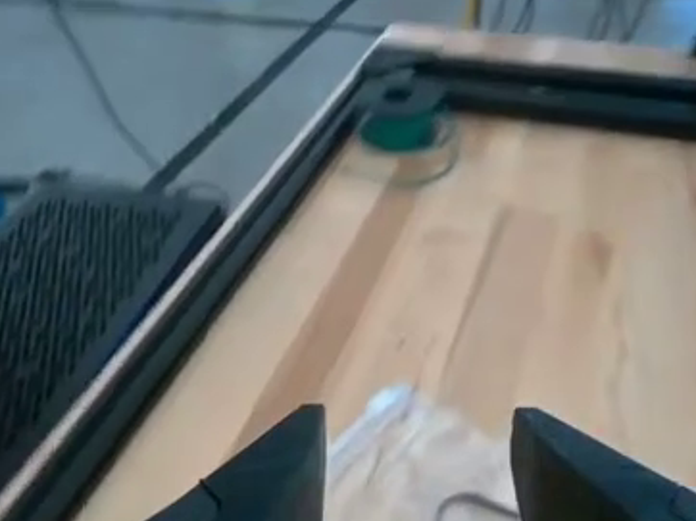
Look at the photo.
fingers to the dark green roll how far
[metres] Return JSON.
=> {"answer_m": 0.418}
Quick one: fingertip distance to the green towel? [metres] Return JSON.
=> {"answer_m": null}
